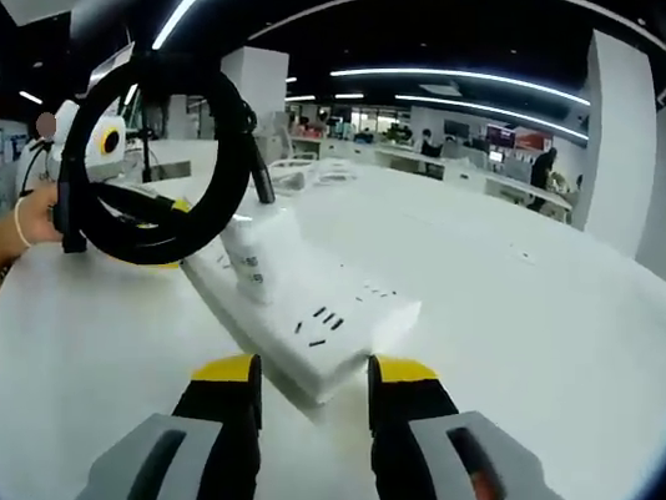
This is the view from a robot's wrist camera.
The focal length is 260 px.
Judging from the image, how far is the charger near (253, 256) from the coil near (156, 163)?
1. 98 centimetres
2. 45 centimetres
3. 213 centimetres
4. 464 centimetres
3
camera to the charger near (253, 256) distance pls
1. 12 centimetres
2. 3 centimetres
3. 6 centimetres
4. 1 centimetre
1
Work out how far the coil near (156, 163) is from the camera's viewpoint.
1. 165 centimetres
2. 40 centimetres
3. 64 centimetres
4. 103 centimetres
1
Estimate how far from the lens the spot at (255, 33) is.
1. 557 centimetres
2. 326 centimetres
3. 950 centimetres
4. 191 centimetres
2
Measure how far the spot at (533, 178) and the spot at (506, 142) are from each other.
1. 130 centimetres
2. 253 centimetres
1
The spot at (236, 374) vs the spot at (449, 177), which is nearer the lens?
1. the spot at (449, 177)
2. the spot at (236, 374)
2
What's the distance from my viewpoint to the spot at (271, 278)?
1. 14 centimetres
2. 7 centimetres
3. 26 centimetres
1
